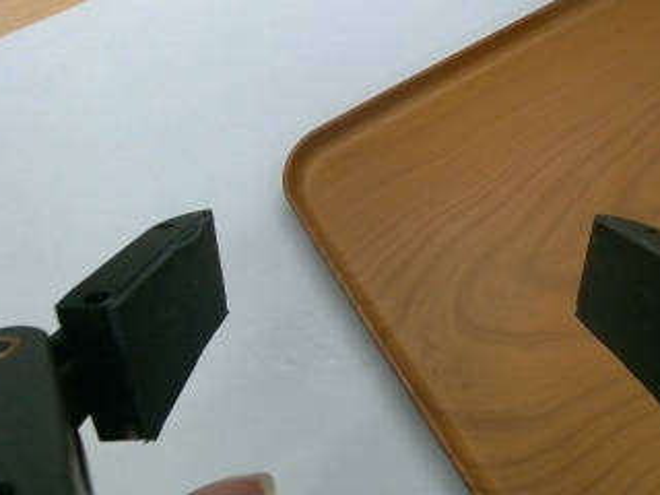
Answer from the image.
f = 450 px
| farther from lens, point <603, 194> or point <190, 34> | Point <190, 34>. |
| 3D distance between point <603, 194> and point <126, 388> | 21.6 cm. |
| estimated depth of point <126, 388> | 7.4 cm. |
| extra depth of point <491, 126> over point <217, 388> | 3.1 cm. |
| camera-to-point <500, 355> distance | 18.4 cm. |
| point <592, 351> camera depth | 17.7 cm. |
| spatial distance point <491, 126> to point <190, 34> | 21.5 cm. |
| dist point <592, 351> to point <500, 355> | 3.8 cm. |
